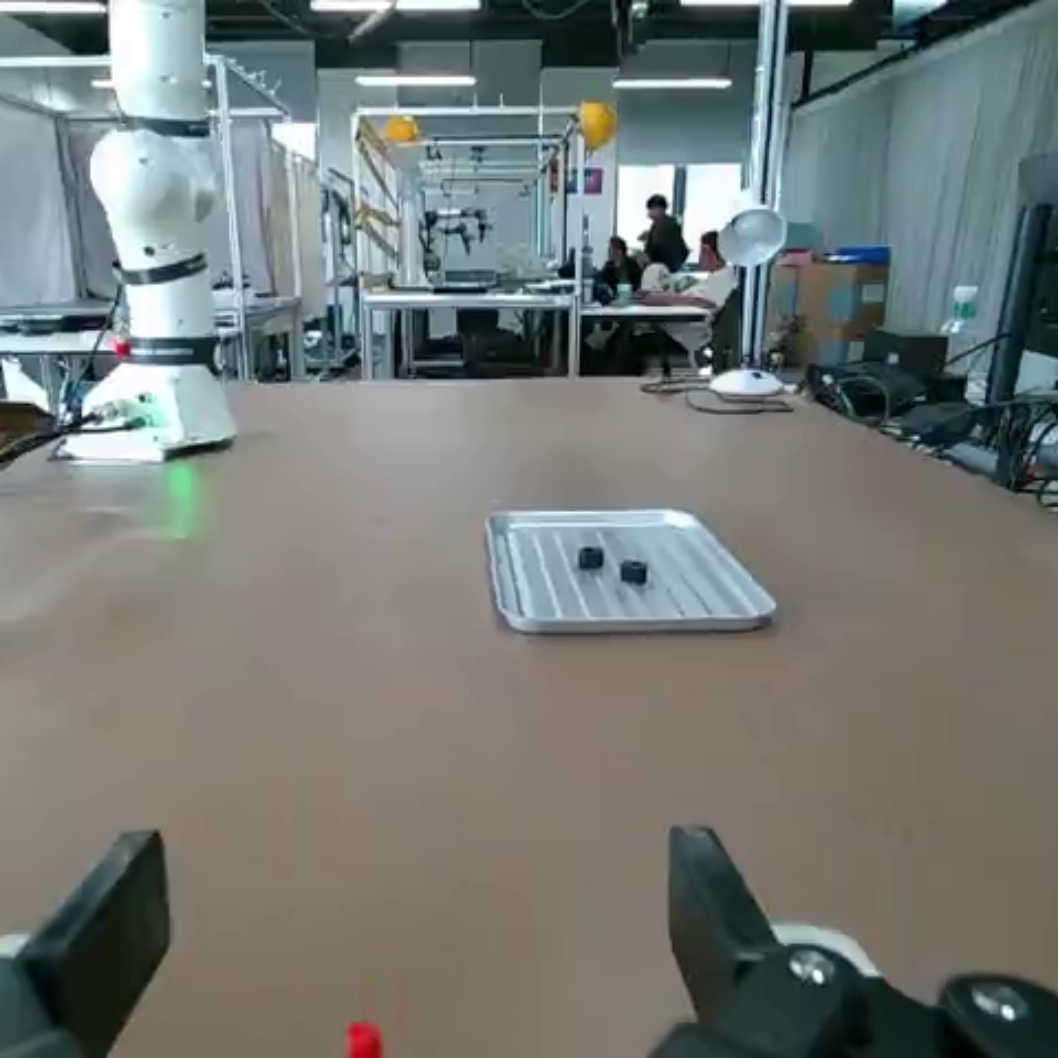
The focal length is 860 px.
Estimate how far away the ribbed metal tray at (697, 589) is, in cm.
67.9
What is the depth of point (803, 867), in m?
0.364
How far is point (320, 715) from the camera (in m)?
0.491
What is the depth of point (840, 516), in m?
0.851
